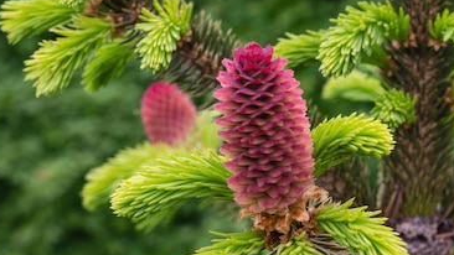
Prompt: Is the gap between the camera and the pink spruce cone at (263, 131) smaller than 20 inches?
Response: Yes

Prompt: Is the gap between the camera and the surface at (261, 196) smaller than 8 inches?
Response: No

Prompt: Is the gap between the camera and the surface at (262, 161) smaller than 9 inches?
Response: No

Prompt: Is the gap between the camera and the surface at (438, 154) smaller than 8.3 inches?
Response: No

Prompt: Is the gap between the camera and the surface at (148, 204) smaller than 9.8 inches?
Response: No

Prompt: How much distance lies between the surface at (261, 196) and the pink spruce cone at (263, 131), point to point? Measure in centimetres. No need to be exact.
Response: 2 centimetres

